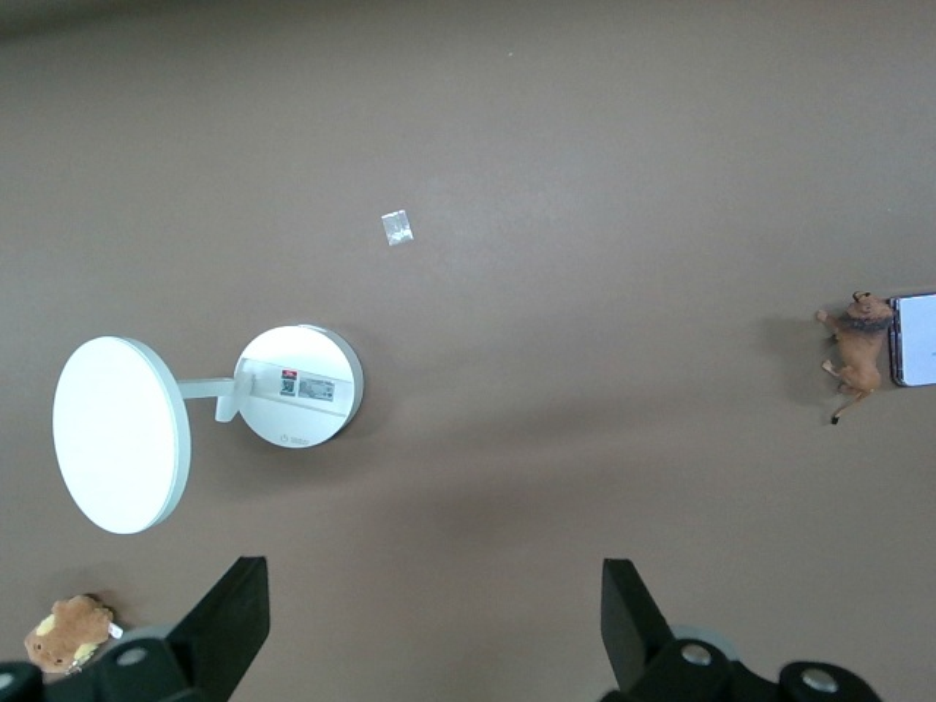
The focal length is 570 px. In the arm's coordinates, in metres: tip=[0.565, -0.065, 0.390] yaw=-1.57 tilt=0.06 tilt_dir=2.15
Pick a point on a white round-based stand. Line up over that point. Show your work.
White round-based stand: at (122, 435)
Going straight down, the gripper lands at: (483, 371)
Error right in the image ≈ -0.203 m
Error up in the image ≈ 0.000 m
Image right, in the arm's axes = (cos(yaw), sin(yaw)) = (cos(-1.57), sin(-1.57)) = (0.001, -1.000)
Image up, in the arm's axes = (-sin(yaw), cos(yaw)) = (1.000, 0.001)
Move = error right × image right + error up × image up = -0.203 × (0.001, -1.000) + 0.000 × (1.000, 0.001) = (0.000, 0.203) m
Goal = tip + move = (0.565, -0.065) + (0.000, 0.203) = (0.565, 0.138) m
Length of the move = √(0.000² + 0.203²) = 0.203 m
Lined up before moving (within 0.02 m)? 0.203 ≥ 0.02, so no
